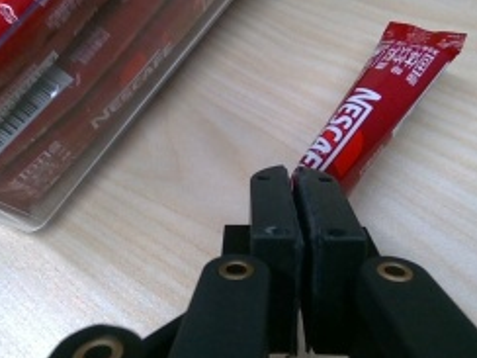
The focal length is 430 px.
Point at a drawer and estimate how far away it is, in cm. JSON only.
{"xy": [32, 100], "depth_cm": 11.3}
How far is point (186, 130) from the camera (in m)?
0.157
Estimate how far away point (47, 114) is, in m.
0.118
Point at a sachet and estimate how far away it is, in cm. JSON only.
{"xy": [382, 100], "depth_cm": 12.1}
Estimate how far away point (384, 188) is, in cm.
14.2
